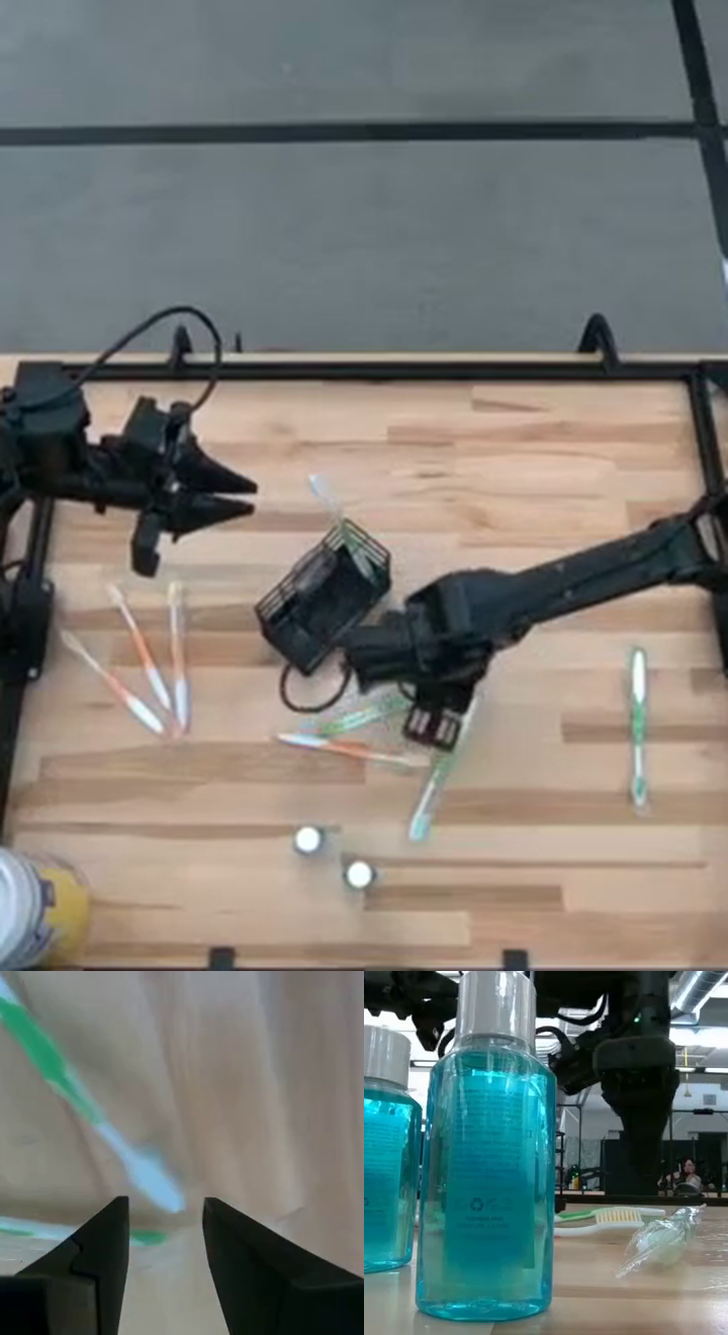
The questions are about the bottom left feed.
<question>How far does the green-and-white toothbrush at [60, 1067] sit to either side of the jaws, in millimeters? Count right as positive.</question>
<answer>-42</answer>
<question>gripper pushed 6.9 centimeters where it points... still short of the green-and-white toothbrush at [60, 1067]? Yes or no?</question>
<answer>No</answer>
